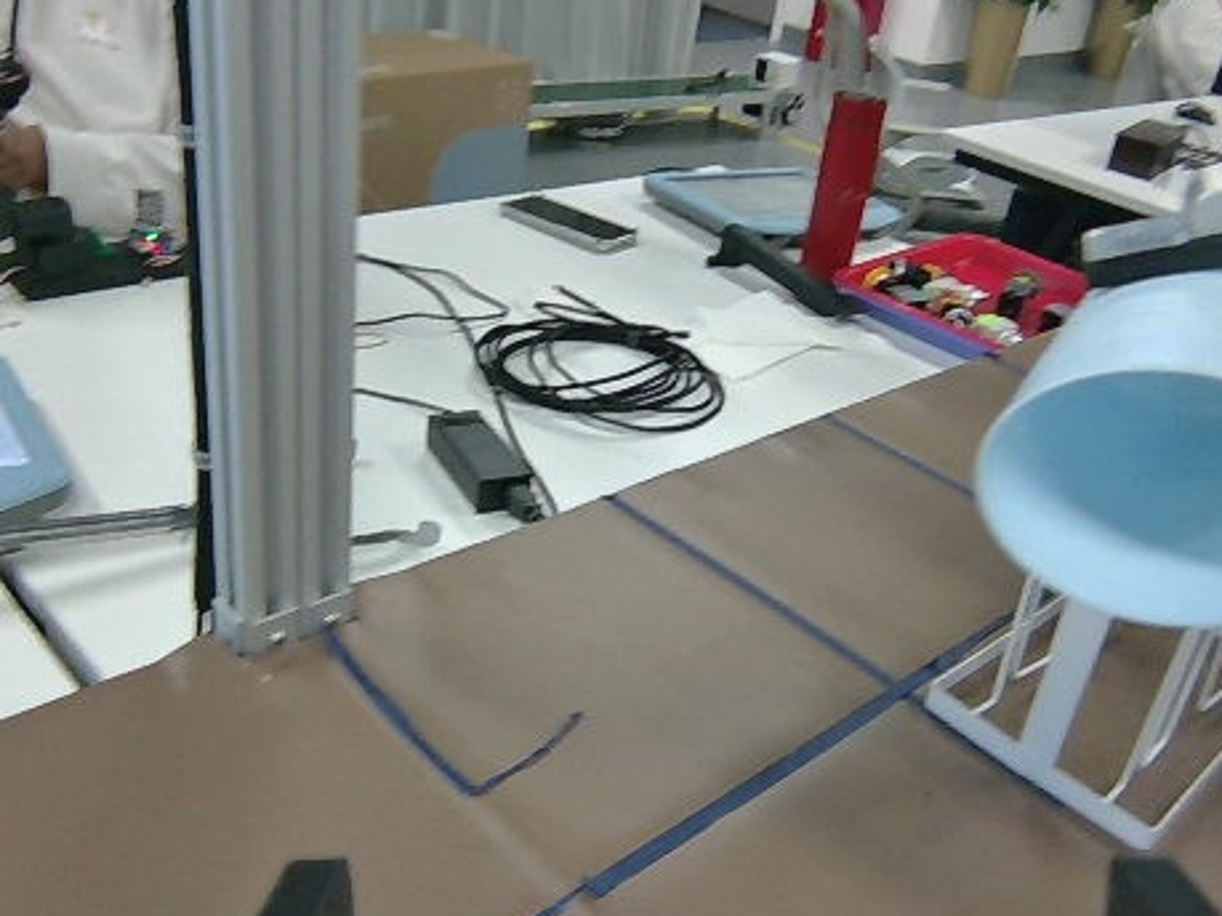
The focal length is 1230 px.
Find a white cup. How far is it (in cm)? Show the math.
Location: (1199, 488)
Edges: (1106, 292), (1221, 624)
Apparent size = √((1221 − 1106)² + (624 − 292)²) = 351 px
Actual size ≈ 10.6 cm
Depth = focal length × actual size / apparent size = 1230 × 10.6 / 351 = 37.1 cm
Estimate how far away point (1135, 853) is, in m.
0.607
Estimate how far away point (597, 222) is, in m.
1.497
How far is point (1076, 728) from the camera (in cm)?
68.2
